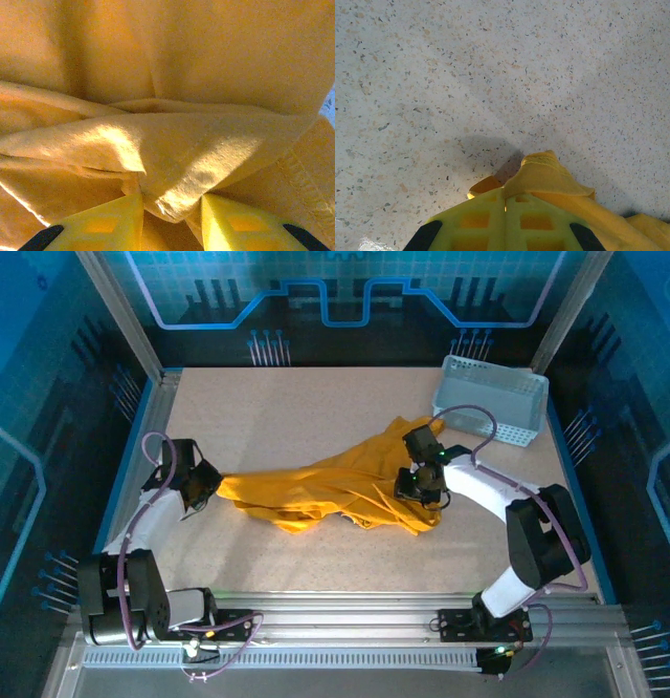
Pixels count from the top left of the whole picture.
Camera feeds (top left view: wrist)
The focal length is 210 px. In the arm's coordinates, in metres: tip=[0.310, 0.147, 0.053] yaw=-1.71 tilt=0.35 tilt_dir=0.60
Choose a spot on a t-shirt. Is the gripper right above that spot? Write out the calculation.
T-shirt: pixel (178, 172)
Spot straight below the gripper: (173, 198)
Error right in the image ≈ 0.001 m
Error up in the image ≈ 0.012 m
Image right, in the arm's axes = (cos(yaw), sin(yaw)) = (cos(-1.71), sin(-1.71)) = (-0.139, -0.990)
Image up, in the arm's axes = (-sin(yaw), cos(yaw)) = (0.990, -0.139)
Move = error right × image right + error up × image up = 0.001 × (-0.139, -0.990) + 0.012 × (0.990, -0.139) = (0.012, -0.003) m
Target = tip + move = (0.310, 0.147) + (0.012, -0.003) = (0.322, 0.144) m
Distance to move = √(0.012² + (-0.003)²) = 0.012 m
Lined up (within 0.02 m)? 0.012 < 0.02, so yes
